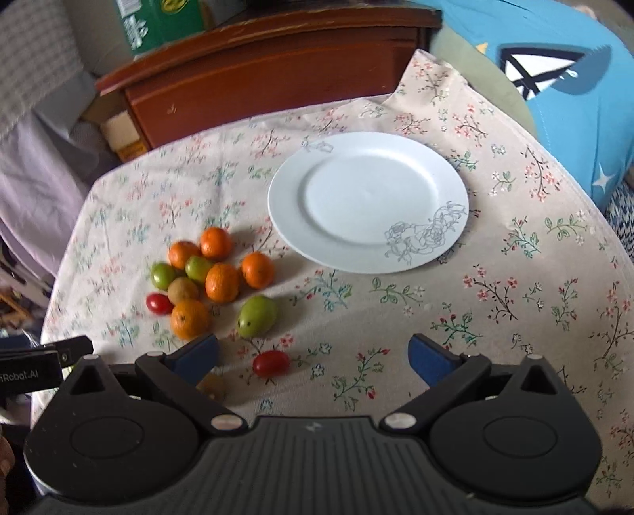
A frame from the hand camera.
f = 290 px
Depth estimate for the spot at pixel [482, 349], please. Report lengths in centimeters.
19.5 cm
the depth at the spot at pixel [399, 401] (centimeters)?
18.5 cm
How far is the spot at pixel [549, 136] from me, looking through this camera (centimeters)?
17.8 cm
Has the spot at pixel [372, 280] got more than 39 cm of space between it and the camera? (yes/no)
no
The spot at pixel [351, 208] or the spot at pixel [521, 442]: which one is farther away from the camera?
the spot at pixel [351, 208]
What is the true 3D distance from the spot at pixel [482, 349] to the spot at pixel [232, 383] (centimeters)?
19.5 cm
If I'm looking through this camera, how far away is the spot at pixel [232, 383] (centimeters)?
20.8 cm
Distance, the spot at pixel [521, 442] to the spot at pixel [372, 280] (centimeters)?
20.4 cm
